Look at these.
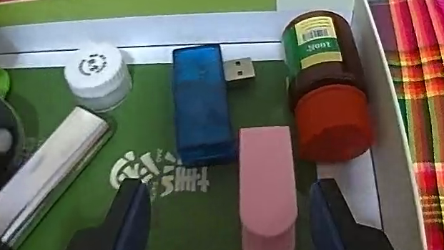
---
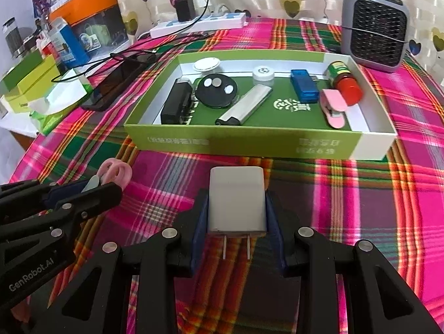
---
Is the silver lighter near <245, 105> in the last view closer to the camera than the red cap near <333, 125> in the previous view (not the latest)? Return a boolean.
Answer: false
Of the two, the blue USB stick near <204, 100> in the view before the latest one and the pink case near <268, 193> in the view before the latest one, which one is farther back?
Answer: the blue USB stick
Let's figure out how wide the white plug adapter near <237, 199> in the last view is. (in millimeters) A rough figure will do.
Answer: 31 mm
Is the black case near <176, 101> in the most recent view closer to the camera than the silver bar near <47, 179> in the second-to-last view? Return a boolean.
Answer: false
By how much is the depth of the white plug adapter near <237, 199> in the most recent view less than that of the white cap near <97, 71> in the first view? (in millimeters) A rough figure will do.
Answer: 74 mm
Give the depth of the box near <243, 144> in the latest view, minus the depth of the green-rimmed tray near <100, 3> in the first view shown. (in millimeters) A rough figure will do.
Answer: -37 mm
